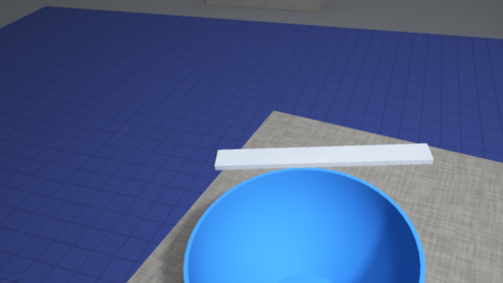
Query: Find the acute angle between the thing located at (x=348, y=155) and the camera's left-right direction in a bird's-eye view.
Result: 5 degrees
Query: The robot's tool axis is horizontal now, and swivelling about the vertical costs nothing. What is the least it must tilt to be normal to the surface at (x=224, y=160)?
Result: 90 degrees
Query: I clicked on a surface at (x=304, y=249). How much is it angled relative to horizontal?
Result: 50 degrees
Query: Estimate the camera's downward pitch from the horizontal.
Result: 38 degrees
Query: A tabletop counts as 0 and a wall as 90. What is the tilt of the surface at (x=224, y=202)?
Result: 86 degrees
